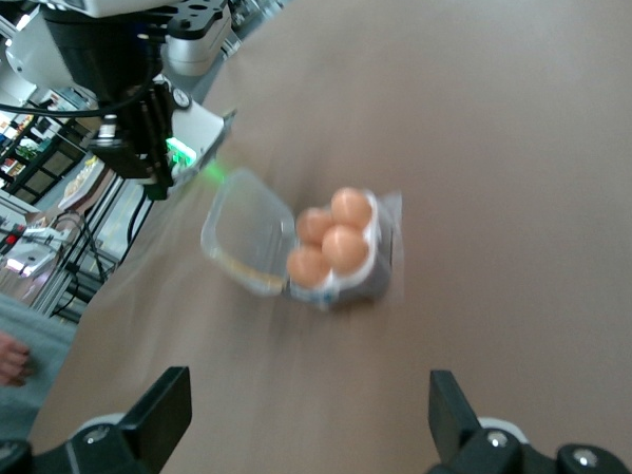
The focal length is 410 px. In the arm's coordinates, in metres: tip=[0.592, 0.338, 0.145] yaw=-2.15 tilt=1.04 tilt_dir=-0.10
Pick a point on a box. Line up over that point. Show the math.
Box: pixel (344, 254)
Going straight down, the gripper lands at: (472, 454)
Error right in the image ≈ -0.062 m
Error up in the image ≈ 0.164 m
Image right, in the arm's axes = (cos(yaw), sin(yaw)) = (cos(-2.15), sin(-2.15)) = (-0.547, -0.837)
Image up, in the arm's axes = (-sin(yaw), cos(yaw)) = (0.837, -0.547)
Move = error right × image right + error up × image up = -0.062 × (-0.547, -0.837) + 0.164 × (0.837, -0.547) = (0.171, -0.038) m
New position = tip + move = (0.592, 0.338) + (0.171, -0.038) = (0.763, 0.300) m
Distance to move = √(0.171² + (-0.038)²) = 0.175 m
Lined up already (within 0.02 m)? 0.175 ≥ 0.02, so no
